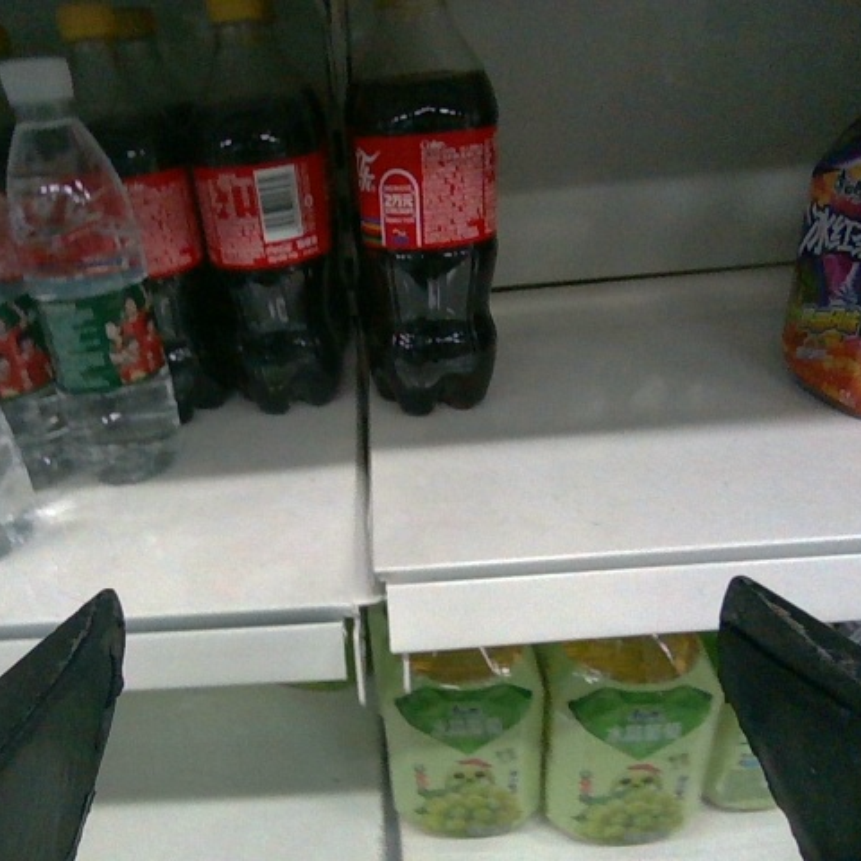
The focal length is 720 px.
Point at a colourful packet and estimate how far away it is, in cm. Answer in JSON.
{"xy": [854, 289], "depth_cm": 36.7}
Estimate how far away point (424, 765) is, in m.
0.45
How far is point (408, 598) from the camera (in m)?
0.31
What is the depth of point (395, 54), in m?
0.38
